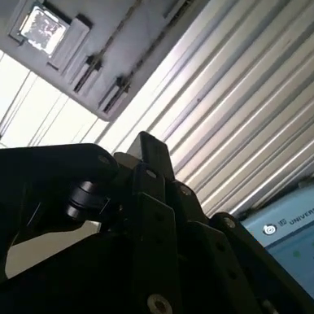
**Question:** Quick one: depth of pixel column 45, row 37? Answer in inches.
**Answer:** 11.8 in.

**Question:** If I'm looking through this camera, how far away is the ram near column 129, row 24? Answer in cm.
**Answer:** 30.8 cm.

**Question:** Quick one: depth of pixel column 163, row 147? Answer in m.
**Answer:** 0.155 m.

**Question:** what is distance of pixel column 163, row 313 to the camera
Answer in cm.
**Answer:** 6.2 cm.

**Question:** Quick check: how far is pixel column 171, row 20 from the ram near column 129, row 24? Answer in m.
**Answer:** 0.041 m.

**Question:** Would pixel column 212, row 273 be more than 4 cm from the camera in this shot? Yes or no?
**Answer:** Yes.

